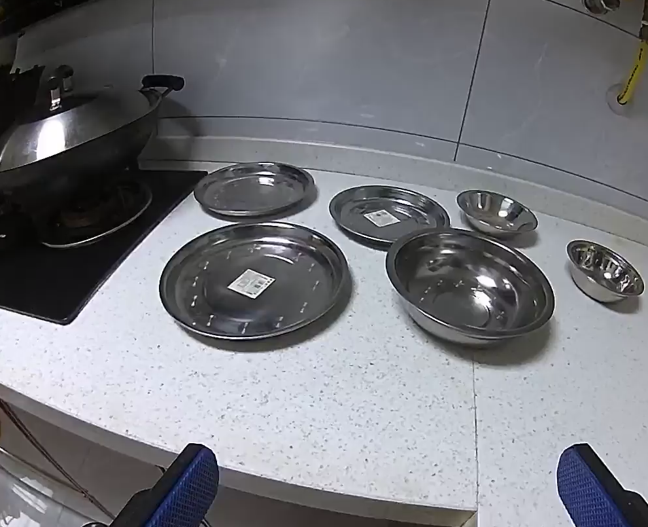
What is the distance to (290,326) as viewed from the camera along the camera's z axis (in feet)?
1.243

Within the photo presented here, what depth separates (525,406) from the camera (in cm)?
32.0

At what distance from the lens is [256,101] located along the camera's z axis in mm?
684

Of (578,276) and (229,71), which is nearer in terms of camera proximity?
(578,276)

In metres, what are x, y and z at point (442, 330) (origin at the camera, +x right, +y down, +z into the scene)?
(0.111, 0.062, 0.365)

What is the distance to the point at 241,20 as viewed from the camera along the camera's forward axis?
60.5cm

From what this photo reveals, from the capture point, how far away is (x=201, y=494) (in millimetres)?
91

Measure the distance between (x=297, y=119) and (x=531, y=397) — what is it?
22.84 inches

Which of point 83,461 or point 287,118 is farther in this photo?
point 287,118

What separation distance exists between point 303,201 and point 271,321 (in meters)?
0.264

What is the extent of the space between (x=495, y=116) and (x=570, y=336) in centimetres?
39.2

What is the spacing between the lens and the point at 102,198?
1.810 ft

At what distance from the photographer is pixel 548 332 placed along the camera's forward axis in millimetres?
403

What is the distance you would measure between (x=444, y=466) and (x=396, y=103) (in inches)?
22.12

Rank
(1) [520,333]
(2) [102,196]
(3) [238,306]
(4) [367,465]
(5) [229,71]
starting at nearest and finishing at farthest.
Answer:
(4) [367,465], (1) [520,333], (3) [238,306], (2) [102,196], (5) [229,71]

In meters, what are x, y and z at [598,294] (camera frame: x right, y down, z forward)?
(0.364, 0.029, 0.449)

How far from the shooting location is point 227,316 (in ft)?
1.298

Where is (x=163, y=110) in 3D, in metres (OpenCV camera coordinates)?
(-0.327, -0.314, 0.727)

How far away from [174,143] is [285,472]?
0.669 m

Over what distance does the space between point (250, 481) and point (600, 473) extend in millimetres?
267

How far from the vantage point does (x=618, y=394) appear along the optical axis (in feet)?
1.077

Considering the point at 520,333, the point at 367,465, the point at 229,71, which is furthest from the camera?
the point at 229,71
